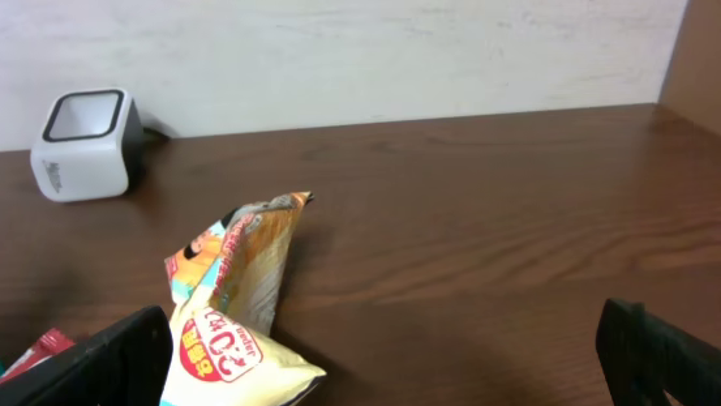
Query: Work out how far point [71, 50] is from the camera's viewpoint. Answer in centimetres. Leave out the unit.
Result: 51.7
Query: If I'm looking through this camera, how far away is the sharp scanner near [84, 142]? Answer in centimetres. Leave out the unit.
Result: 43.5
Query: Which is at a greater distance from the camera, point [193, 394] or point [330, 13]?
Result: point [330, 13]
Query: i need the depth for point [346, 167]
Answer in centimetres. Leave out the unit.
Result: 49.0
